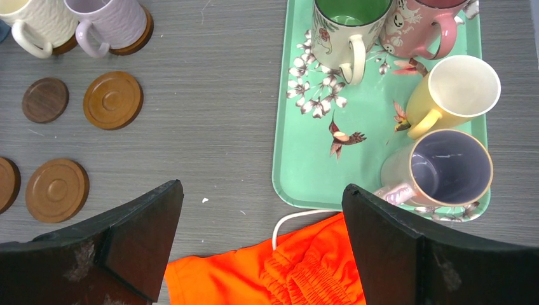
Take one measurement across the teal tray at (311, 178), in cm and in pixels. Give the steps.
Real size ≈ 18.4 cm
Edge pixels: (278, 101), (394, 112)
Size in pixels = √((394 - 278)² + (112 - 101)²) = 117 px
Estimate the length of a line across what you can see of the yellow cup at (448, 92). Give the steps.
Real size ≈ 8.1 cm
Edge pixels: (437, 63), (460, 124)
Size in pixels = √((460 - 437)² + (124 - 63)²) = 65 px
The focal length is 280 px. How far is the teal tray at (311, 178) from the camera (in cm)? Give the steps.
Depth = focal length × real size / size in pixels = 280 × 18.4 / 117 = 44.0 cm
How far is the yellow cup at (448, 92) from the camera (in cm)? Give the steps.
Depth = focal length × real size / size in pixels = 280 × 8.1 / 65 = 34.9 cm
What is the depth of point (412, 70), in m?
0.442
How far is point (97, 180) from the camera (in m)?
0.467
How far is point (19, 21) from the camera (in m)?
0.448
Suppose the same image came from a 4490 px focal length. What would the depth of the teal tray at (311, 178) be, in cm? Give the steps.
Depth = focal length × real size / size in pixels = 4490 × 18.4 / 117 = 706.1 cm
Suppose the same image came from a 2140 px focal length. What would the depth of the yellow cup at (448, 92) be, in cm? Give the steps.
Depth = focal length × real size / size in pixels = 2140 × 8.1 / 65 = 266.7 cm
